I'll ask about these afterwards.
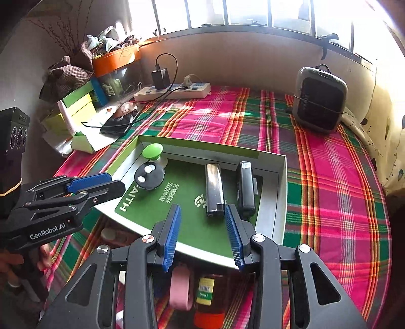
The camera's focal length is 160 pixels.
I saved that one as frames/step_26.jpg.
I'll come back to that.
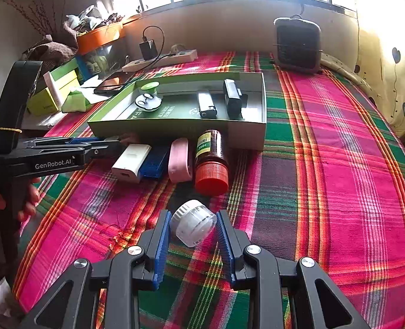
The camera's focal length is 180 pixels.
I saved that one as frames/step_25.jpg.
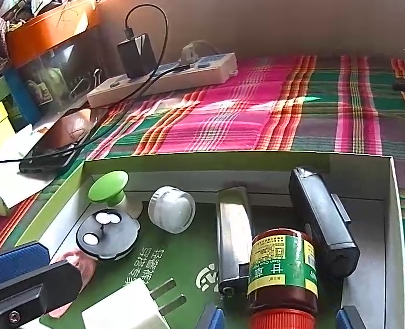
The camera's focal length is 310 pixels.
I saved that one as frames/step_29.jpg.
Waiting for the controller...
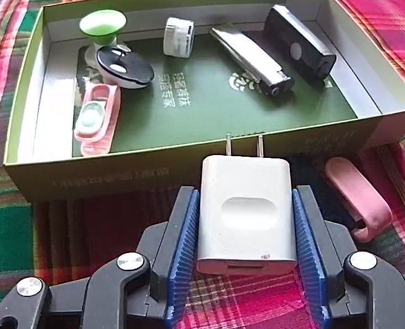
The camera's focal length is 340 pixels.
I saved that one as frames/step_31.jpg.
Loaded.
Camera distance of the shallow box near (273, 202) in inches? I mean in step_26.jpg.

7.1 inches

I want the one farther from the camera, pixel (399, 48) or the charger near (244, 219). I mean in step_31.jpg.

Pixel (399, 48)

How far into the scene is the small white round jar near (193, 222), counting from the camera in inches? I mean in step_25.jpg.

4.1 inches

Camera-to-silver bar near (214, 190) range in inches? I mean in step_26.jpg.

7.6 inches

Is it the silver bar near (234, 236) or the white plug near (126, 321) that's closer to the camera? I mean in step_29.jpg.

The white plug

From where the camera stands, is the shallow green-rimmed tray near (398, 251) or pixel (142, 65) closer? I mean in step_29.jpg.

The shallow green-rimmed tray near (398, 251)

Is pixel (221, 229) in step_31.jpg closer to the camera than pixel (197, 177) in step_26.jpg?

Yep

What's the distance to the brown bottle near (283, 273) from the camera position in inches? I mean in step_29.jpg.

4.7 inches

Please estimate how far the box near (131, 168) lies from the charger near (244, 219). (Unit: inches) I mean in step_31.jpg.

2.8 inches

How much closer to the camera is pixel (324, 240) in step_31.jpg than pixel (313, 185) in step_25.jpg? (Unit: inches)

2.4 inches

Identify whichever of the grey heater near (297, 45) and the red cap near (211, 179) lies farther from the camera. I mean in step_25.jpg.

The grey heater

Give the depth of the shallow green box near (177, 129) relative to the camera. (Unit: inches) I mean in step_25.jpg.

7.7 inches

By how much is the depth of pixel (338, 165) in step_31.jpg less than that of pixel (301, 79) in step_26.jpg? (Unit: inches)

2.0 inches

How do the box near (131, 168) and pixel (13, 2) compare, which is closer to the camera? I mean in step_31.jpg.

The box near (131, 168)

